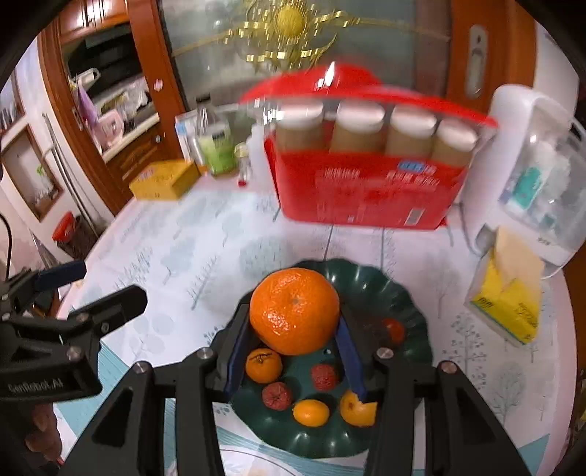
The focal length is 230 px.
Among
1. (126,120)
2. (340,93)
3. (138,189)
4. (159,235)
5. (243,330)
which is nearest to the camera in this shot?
(243,330)

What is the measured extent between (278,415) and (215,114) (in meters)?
0.50

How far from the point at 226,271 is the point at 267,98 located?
242mm

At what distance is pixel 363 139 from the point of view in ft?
0.71

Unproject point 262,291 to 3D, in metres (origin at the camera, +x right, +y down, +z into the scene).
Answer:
(-0.015, 0.019, 0.109)

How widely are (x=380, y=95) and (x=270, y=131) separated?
135 mm

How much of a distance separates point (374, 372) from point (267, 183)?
0.40 m

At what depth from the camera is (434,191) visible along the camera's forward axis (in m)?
0.25

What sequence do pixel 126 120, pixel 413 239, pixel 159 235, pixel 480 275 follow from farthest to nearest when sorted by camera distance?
pixel 126 120 > pixel 159 235 > pixel 413 239 > pixel 480 275

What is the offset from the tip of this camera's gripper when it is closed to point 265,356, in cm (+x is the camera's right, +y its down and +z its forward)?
(-3.0, 7.0, 8.2)

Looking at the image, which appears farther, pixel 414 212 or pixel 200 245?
pixel 200 245

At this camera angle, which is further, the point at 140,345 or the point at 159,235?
the point at 159,235

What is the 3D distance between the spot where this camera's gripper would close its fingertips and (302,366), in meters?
0.14

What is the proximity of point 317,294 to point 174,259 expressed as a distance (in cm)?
32.4

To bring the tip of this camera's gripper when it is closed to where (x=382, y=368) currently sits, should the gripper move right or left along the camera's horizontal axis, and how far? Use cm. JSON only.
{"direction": "right", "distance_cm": 3.0}

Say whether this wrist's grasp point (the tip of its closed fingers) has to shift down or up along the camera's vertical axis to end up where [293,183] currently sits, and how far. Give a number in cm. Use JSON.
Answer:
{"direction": "up", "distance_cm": 12.6}

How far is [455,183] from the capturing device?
0.763 ft

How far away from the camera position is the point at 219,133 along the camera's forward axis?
38.3 cm

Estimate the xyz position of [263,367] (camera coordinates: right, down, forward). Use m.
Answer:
(-0.031, 0.117, 0.205)

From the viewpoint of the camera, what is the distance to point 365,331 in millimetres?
89

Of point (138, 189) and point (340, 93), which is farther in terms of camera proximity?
point (138, 189)

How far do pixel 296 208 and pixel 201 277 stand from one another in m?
0.18

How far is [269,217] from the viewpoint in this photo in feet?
1.25

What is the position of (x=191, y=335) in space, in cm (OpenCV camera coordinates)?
(-13.9, 11.3, 26.5)

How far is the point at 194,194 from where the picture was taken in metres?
0.45

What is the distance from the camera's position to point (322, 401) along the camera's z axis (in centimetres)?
20.2

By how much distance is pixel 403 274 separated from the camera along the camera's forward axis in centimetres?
29.0
